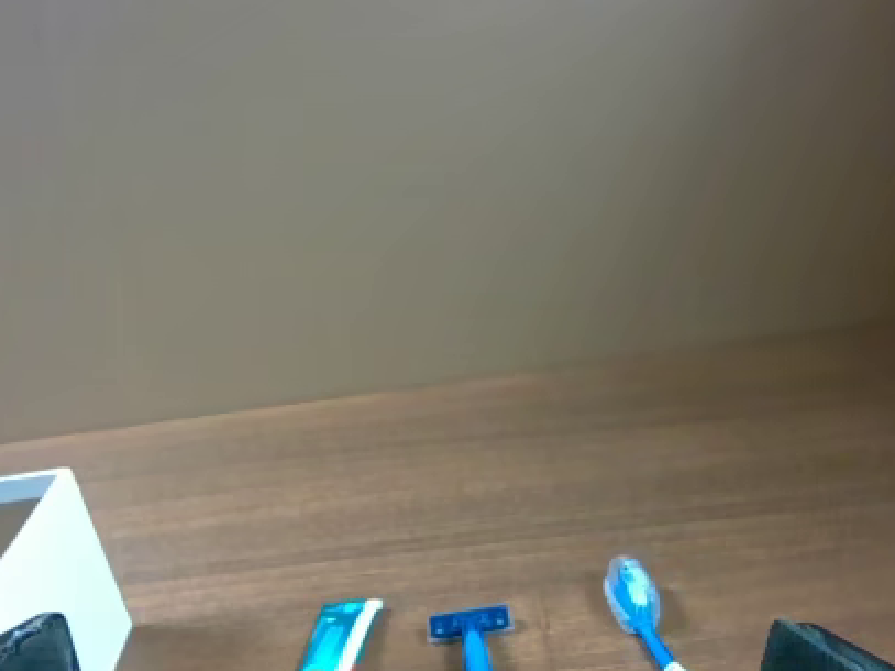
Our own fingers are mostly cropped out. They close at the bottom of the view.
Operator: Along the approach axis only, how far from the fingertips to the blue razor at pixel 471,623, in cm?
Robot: 20.0
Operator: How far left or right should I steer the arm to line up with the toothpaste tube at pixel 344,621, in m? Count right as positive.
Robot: -0.048
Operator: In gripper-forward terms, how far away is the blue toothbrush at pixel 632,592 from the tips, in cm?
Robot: 19.9
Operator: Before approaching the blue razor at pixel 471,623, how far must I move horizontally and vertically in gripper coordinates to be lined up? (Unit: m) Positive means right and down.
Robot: 0.015, 0.180
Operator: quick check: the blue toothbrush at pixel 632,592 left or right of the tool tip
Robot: right
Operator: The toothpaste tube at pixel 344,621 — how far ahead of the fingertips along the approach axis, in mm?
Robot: 203
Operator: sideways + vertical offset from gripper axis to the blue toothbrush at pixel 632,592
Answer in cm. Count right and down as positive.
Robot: 9.2, 15.9
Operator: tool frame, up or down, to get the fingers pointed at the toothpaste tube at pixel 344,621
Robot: down
